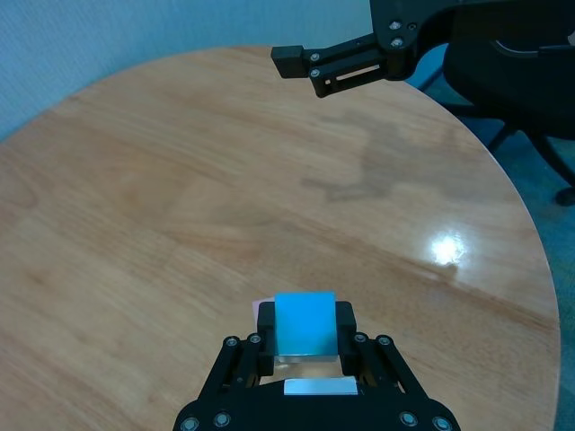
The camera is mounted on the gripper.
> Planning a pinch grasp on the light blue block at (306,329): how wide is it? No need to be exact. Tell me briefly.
The width of the light blue block at (306,329) is 3 cm.
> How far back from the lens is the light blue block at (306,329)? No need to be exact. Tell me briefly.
The camera sees the light blue block at (306,329) at a depth of 16 cm.
